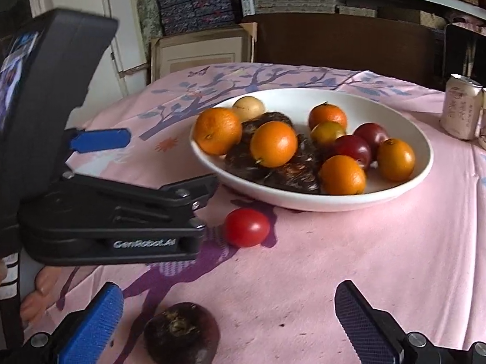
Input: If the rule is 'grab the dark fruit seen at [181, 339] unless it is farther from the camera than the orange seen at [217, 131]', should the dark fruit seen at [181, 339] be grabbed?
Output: Yes.
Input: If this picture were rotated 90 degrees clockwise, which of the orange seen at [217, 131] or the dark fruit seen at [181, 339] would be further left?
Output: The dark fruit.
